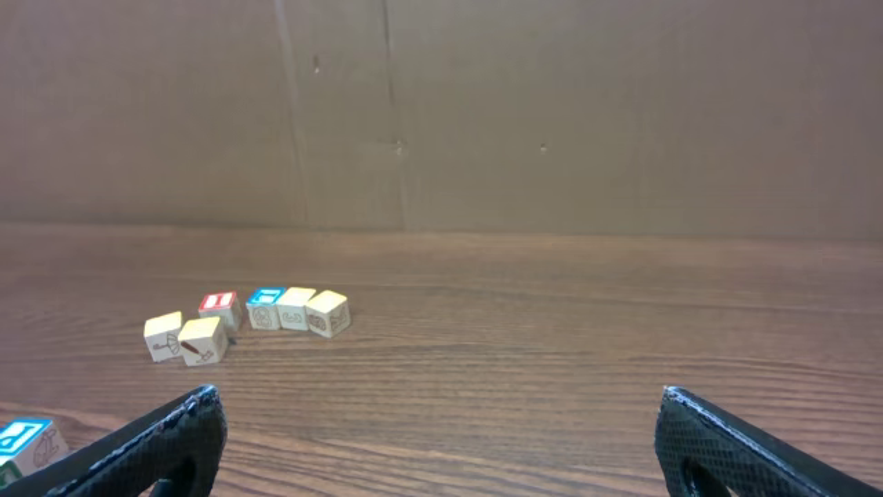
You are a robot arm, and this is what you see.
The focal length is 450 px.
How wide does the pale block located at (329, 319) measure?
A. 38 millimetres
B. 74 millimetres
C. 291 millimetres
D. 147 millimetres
A.
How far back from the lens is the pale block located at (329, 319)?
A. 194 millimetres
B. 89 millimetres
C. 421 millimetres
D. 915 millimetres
C.
